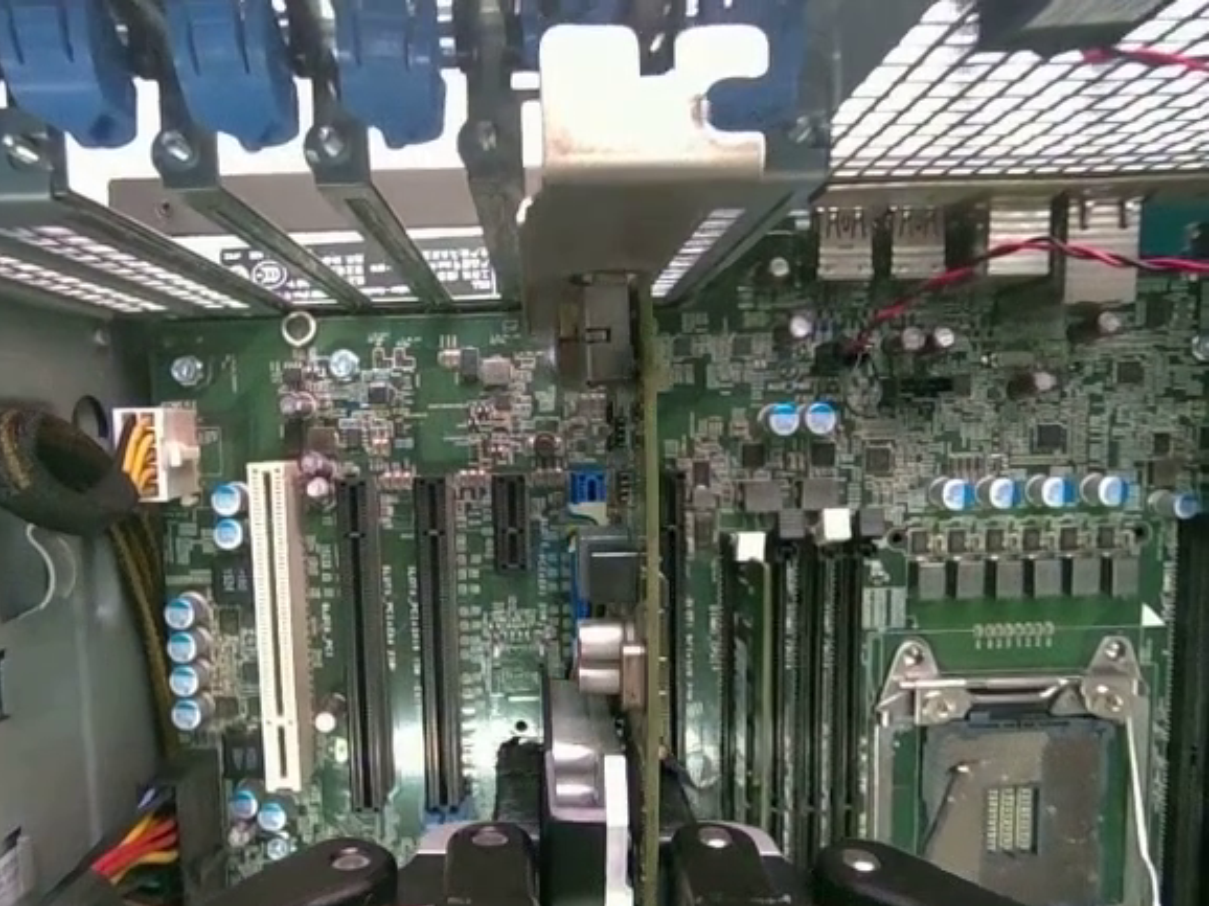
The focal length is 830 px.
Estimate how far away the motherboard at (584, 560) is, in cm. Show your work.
Actual span ≈ 27.3 cm
Endpoints: (169, 526), (1171, 610)
Span in the image = √((1171 - 169)² + (610 - 526)²) = 1006 px
Depth = focal length · actual span / span in the image = 830 · 27.3 / 1006 = 22.5 cm
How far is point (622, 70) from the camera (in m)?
0.089
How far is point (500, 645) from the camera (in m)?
0.223
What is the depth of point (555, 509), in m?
0.220
